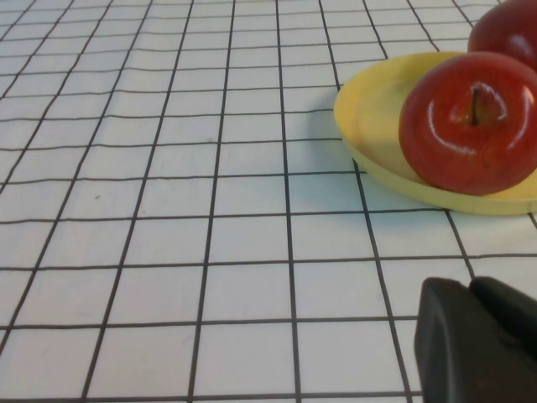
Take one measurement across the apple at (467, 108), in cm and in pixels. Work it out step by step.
Real size ~ 7.5 cm
Endpoints: (467, 53), (467, 193)
Size in the image = 193 - 53 = 140 px
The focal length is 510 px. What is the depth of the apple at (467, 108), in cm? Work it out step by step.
Distance = focal length * real size / size in the image = 510 * 7.5 / 140 = 27.3 cm
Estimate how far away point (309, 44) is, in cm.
47.5
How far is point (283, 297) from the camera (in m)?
0.260
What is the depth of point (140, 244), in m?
0.294
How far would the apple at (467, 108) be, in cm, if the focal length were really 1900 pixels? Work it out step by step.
Distance = focal length * real size / size in the image = 1900 * 7.5 / 140 = 101.8 cm
